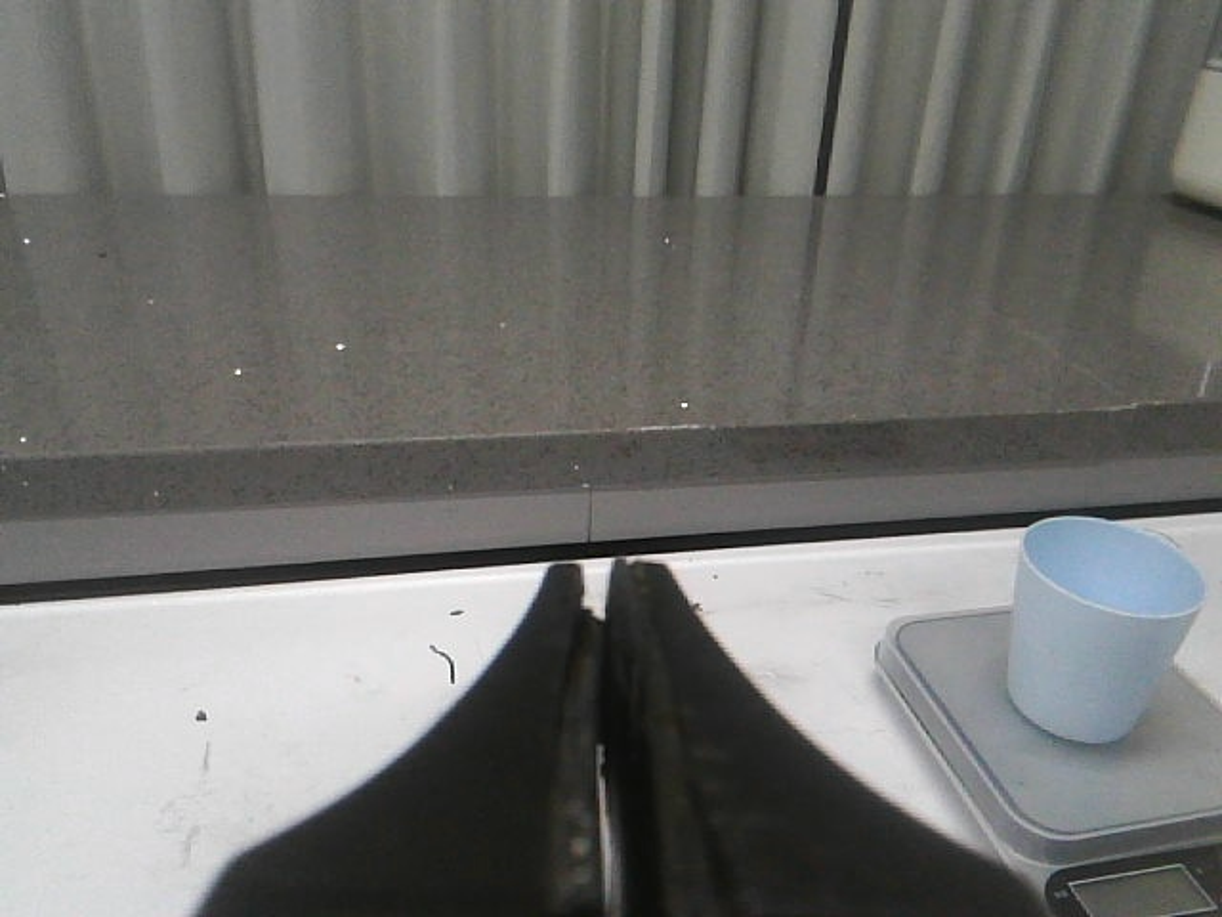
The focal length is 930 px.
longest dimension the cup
0.102 m.
